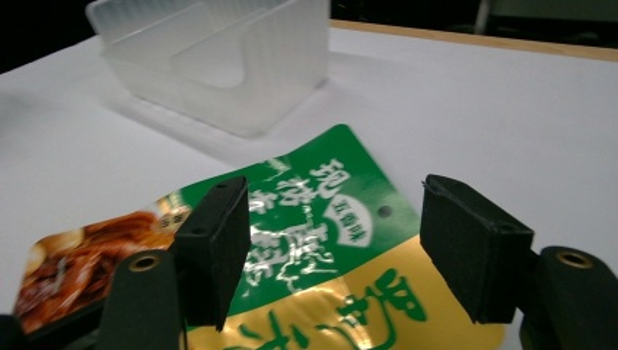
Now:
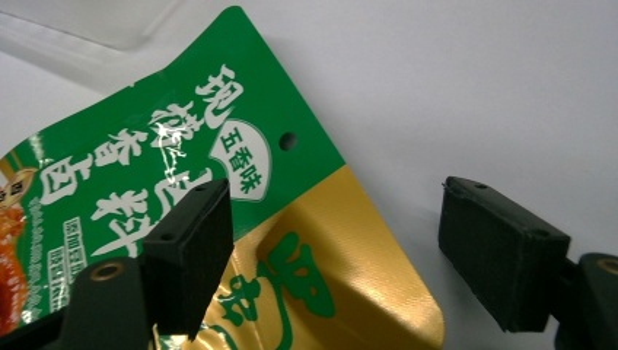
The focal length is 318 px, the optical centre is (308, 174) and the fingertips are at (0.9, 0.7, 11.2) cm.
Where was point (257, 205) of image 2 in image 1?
[364, 249]
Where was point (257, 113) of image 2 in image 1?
[360, 191]
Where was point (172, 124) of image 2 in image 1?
[293, 192]
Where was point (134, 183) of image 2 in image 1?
[269, 226]
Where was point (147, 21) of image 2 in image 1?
[265, 121]
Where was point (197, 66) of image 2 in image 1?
[312, 156]
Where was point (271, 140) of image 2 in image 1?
[372, 210]
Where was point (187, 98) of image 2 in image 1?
[304, 176]
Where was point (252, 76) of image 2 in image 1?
[355, 168]
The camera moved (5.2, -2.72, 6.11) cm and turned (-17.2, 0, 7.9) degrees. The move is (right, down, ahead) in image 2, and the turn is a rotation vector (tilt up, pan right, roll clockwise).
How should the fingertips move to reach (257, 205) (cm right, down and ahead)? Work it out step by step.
In image 1: (364, 249)
Lens distortion: small
With the camera's turn undone = (364, 249) rotated by (17.2, 0, -7.9) degrees = (366, 144)
Disparity in x = 366 - 257 = 109 px
Pixels from centre = 366 - 308 = 58 px
Depth = (focal length × move right - pixels from centre × move ahead) / disparity = (318 × 5.2 - 58 × 6.11) / 109 = (1653.6 - 354.38) / 109 = 1299.22 / 109 = 11.9 cm
Right of the camera = (x - centre x) × depth / focal length = (257 - 308) × 11.9 / 318 = -1.9 cm
Down from the camera = (y - centre y) × depth / focal length = (205 - 174) × 11.9 / 318 = 1.2 cm
From the fingertips = (right, down, depth) - fingertips = (-1.9, 1.2, 11.9) - (0.9, 0.7, 11.2) = (-2.8, 0.5, 0.7) cm
Between the fingers? maybe
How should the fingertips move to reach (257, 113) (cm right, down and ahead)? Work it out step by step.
In image 1: (360, 191)
Lens distortion: small
With the camera's turn undone = (360, 191) rotated by (17.2, 0, -7.9) degrees = (357, 86)
Disparity in x = 357 - 257 = 100 px
Pixels from centre = 357 - 308 = 49 px
Depth = (focal length × move right - pixels from centre × move ahead) / disparity = (318 × 5.2 - 49 × 6.11) / 100 = (1653.6 - 299.39) / 100 = 1354.21 / 100 = 13.5 cm
Right of the camera = (x - centre x) × depth / focal length = (257 - 308) × 13.5 / 318 = -2.2 cm
Down from the camera = (y - centre y) × depth / focal length = (113 - 174) × 13.5 / 318 = -2.6 cm
From the fingertips = (right, down, depth) - fingertips = (-2.2, -2.6, 13.5) - (0.9, 0.7, 11.2) = (-3.1, -3.3, 2.3) cm
Between the fingers? no
